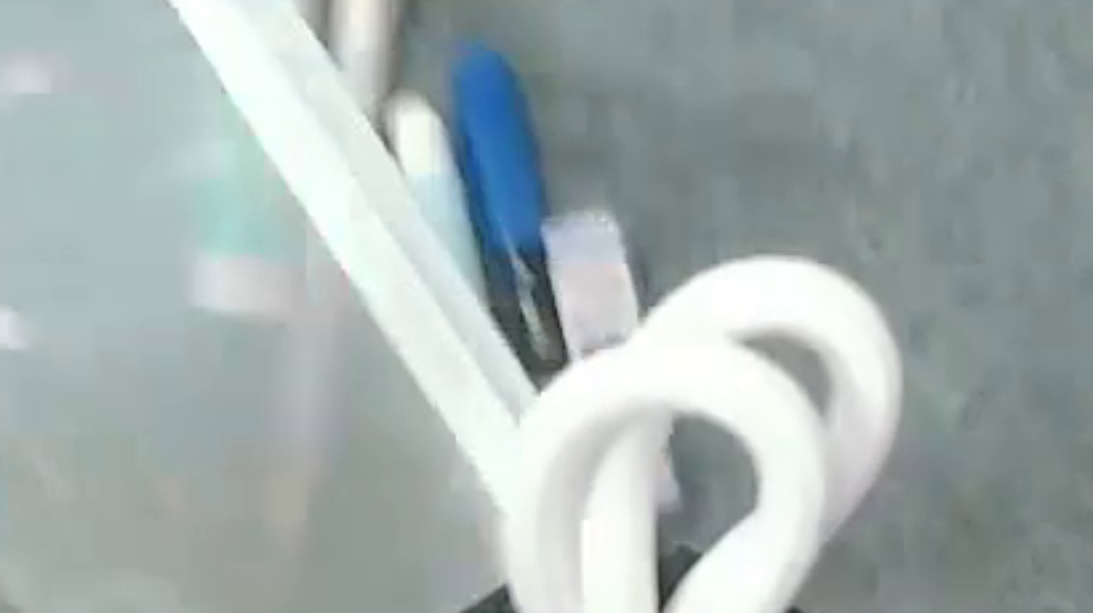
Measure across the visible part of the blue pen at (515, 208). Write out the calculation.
Real size ≈ 1.5 cm
Opposite edges: (473, 218), (543, 203)
Apparent size = √((543 - 473)² + (218 - 203)²) = 72 px
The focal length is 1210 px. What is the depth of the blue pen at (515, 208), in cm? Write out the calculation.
Depth = focal length · real size / apparent size = 1210 · 1.5 / 72 = 25.2 cm
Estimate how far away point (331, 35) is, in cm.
26.1
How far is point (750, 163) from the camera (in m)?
0.260
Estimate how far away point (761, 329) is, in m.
0.104
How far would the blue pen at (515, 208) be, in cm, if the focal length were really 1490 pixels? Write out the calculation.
Depth = focal length · real size / apparent size = 1490 · 1.5 / 72 = 31.0 cm
